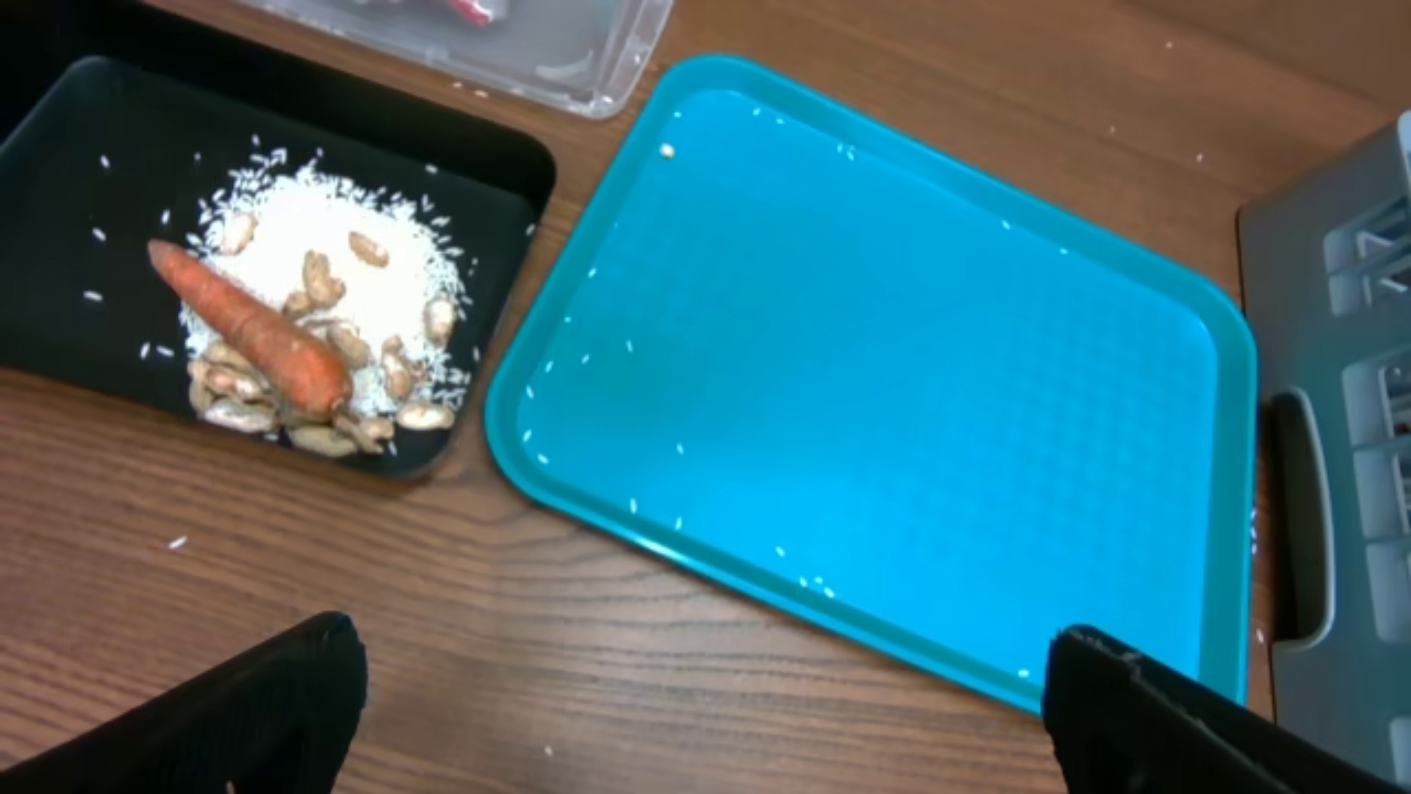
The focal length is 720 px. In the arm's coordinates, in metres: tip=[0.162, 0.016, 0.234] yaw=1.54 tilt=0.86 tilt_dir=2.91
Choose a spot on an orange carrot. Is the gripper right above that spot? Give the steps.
Orange carrot: pixel (300, 365)
Going straight down, the gripper lands at: (577, 672)
Offset right in the picture ≈ -0.127 m
Offset up in the picture ≈ 0.117 m
Picture right, in the arm's axes = (cos(yaw), sin(yaw)) = (cos(1.54), sin(1.54)) = (0.031, 1.000)
Picture up, in the arm's axes = (-sin(yaw), cos(yaw)) = (-1.000, 0.031)
Move = offset right * picture right + offset up * picture up = -0.127 * (0.031, 1.000) + 0.117 * (-1.000, 0.031) = (-0.121, -0.123) m
New position = tip + move = (0.162, 0.016) + (-0.121, -0.123) = (0.041, -0.107) m
Distance to move = sqrt((-0.121)^2 + (-0.123)^2) = 0.173 m
Lined up (within 0.02 m)? 0.173 >= 0.02, so no
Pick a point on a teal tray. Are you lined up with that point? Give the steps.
Teal tray: pixel (869, 387)
Going straight down, the gripper lands at: (577, 672)
Offset right in the picture ≈ 0.147 m
Offset up in the picture ≈ 0.150 m
Picture right, in the arm's axes = (cos(yaw), sin(yaw)) = (cos(1.54), sin(1.54)) = (0.031, 1.000)
Picture up, in the arm's axes = (-sin(yaw), cos(yaw)) = (-1.000, 0.031)
Move = offset right * picture right + offset up * picture up = 0.147 * (0.031, 1.000) + 0.150 * (-1.000, 0.031) = (-0.145, 0.152) m
New position = tip + move = (0.162, 0.016) + (-0.145, 0.152) = (0.017, 0.168) m
Distance to move = sqrt((-0.145)^2 + 0.152^2) = 0.210 m
Lined up (within 0.02 m)? 0.210 >= 0.02, so no
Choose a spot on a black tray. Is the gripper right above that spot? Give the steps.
Black tray: pixel (164, 89)
Going straight down, the gripper lands at: (577, 672)
Offset right in the picture ≈ -0.235 m
Offset up in the picture ≈ 0.279 m
Picture right, in the arm's axes = (cos(yaw), sin(yaw)) = (cos(1.54), sin(1.54)) = (0.031, 1.000)
Picture up, in the arm's axes = (-sin(yaw), cos(yaw)) = (-1.000, 0.031)
Move = offset right * picture right + offset up * picture up = -0.235 * (0.031, 1.000) + 0.279 * (-1.000, 0.031) = (-0.286, -0.226) m
New position = tip + move = (0.162, 0.016) + (-0.286, -0.226) = (-0.124, -0.210) m
Distance to move = sqrt((-0.286)^2 + (-0.226)^2) = 0.365 m
Lined up (within 0.02 m)? 0.365 >= 0.02, so no
